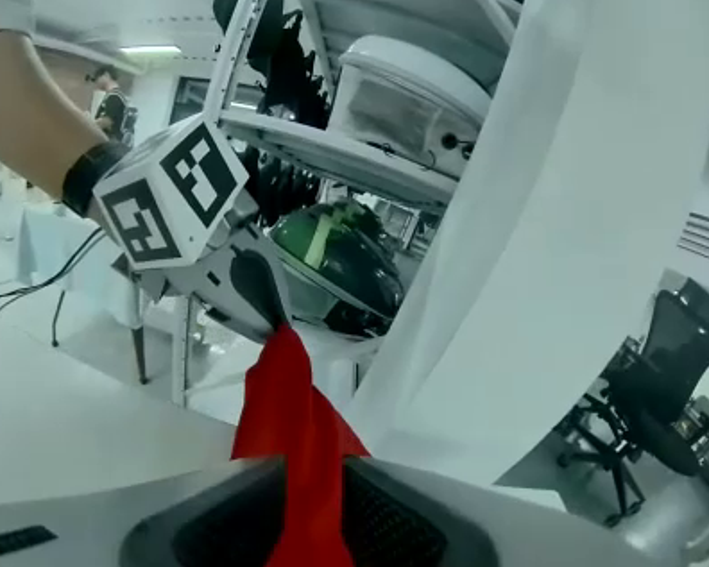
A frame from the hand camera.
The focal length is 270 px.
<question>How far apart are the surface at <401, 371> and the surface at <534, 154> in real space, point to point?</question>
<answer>Somewhere around 12.5 in.</answer>
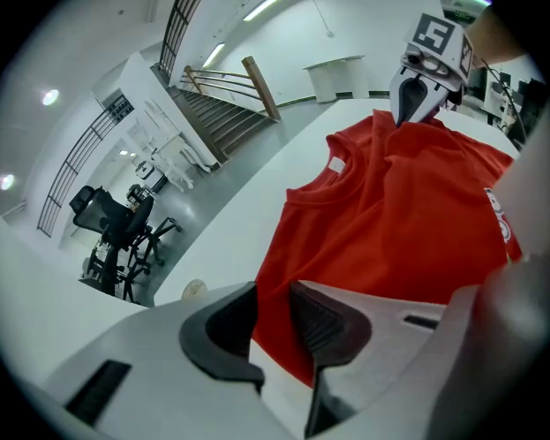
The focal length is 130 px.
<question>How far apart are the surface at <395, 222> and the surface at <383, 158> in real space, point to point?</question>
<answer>Somewhere around 4.1 in.</answer>
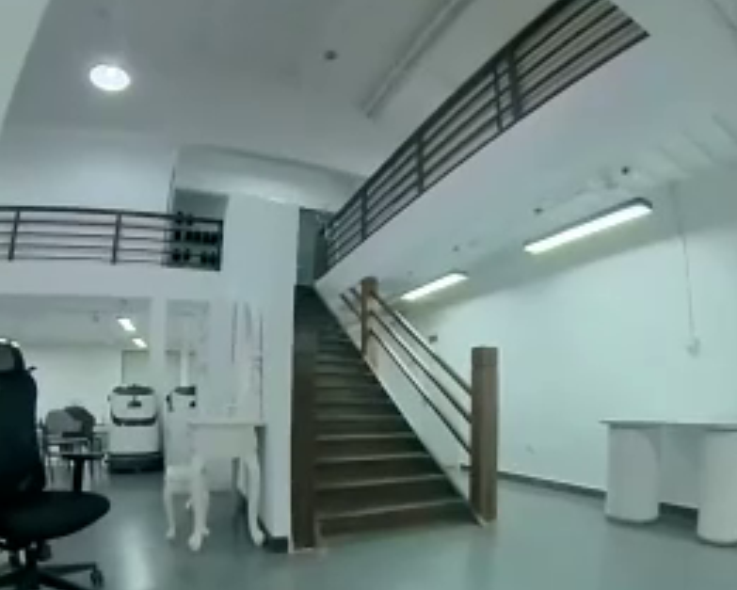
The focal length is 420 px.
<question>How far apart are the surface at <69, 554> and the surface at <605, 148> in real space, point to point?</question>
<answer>Somewhere around 164.9 in.</answer>
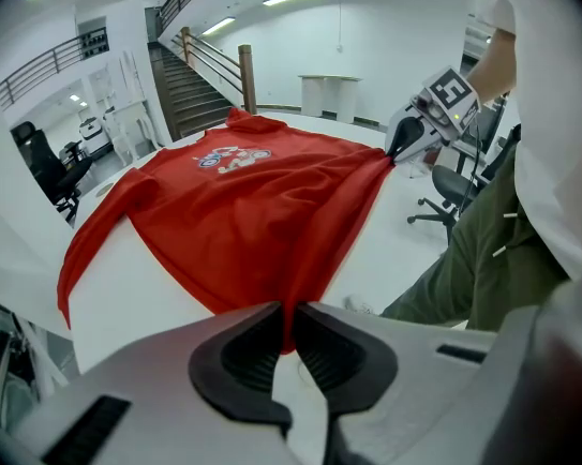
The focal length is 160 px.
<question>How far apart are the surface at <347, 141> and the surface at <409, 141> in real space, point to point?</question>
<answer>Somewhere around 5.1 in.</answer>
